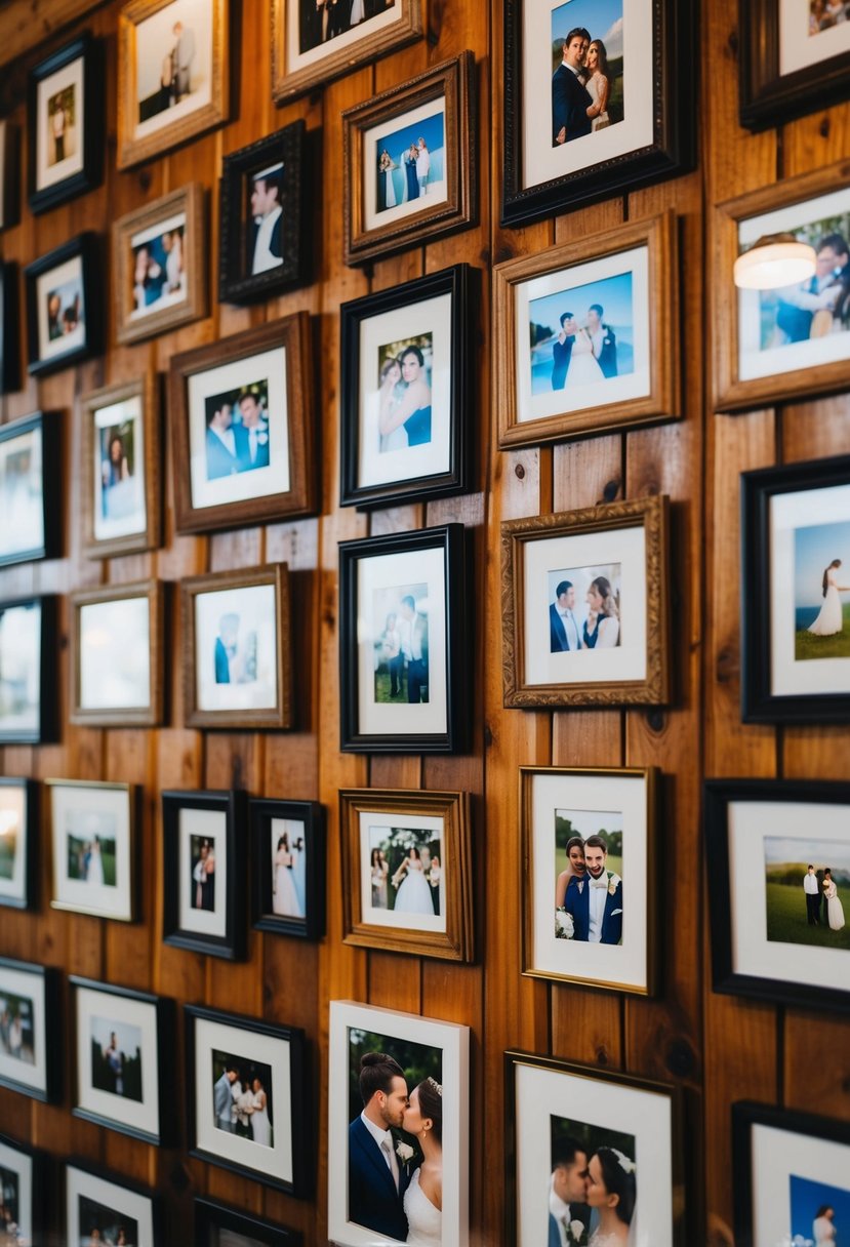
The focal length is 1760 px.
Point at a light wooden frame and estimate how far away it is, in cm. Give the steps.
Pixel: (657, 335)
Edges: (522, 445), (670, 211)
Size in pixels = sqrt((670 - 522)^2 + (445 - 211)^2) = 277 px
True size: about 37.5 cm
Distance from the camera = focal length * true size / size in pixels = 1760 * 37.5 / 277 = 238.3 cm
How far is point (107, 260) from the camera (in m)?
3.284
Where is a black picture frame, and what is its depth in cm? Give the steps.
Pixel: (457, 392)
Edges: (388, 504), (428, 275)
Size in pixels = sqrt((428 - 388)^2 + (504 - 275)^2) = 232 px
True size: about 34.6 cm
Distance from the camera = focal length * true size / size in pixels = 1760 * 34.6 / 232 = 262.5 cm
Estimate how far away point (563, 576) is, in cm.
243.9
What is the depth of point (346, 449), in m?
2.711
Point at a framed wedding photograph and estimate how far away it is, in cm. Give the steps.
Pixel: (408, 392)
Edges: (393, 501), (422, 277)
Size in pixels = sqrt((422 - 393)^2 + (501 - 277)^2) = 226 px
True size: about 33.9 cm
Distance from the camera = focal length * true size / size in pixels = 1760 * 33.9 / 226 = 264.0 cm
